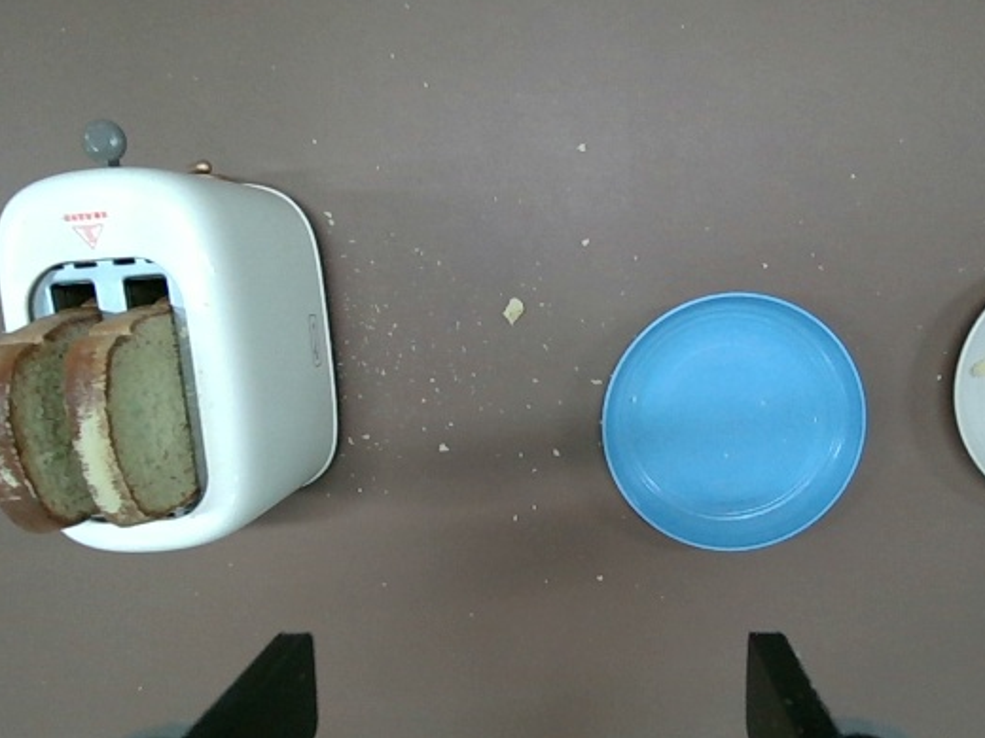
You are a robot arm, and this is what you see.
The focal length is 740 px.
In distance from the camera, the bread slice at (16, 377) compared with the blue plate at (735, 396) is closer.
The toaster, as compared with the blue plate at (735, 396), is found further to the left in the image.
The side of the image the blue plate at (735, 396) must move toward to reach the bread slice is the left.
The blue plate at (735, 396) is the target; the vertical direction the toaster needs to travel in the image is down.
The way the bread slice must go, vertically in the frame, to land at the toaster is up.
